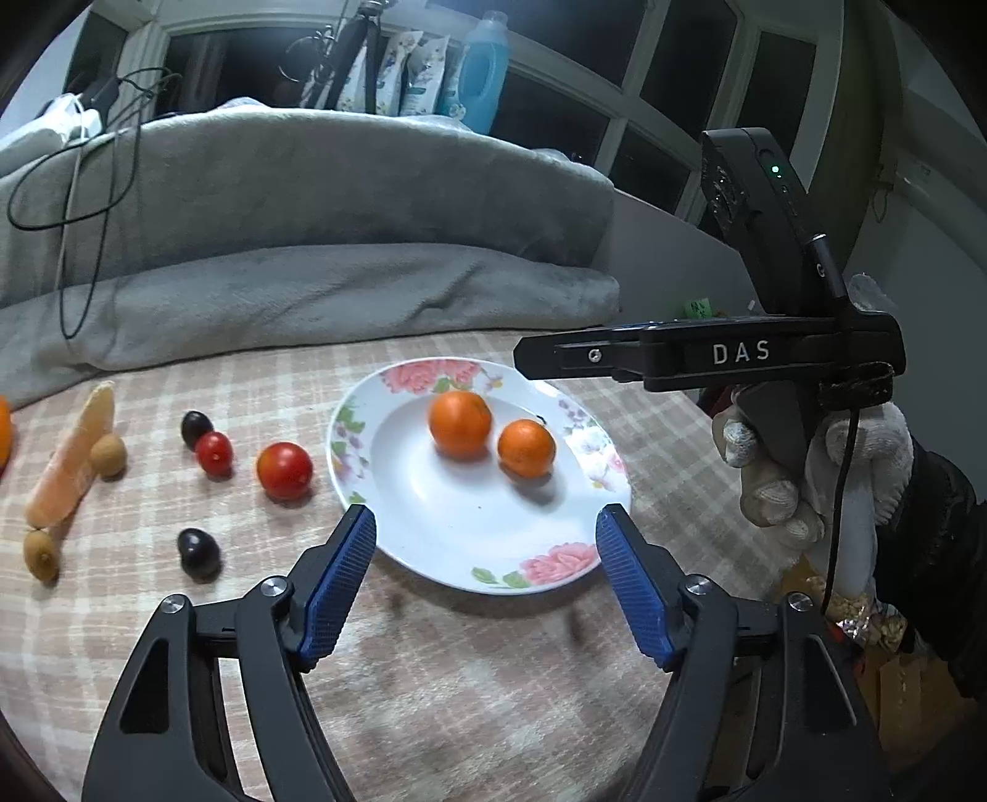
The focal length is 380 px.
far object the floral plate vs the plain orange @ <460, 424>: the plain orange
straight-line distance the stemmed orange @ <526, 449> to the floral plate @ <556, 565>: 7.6 cm
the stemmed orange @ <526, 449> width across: 3.5 cm
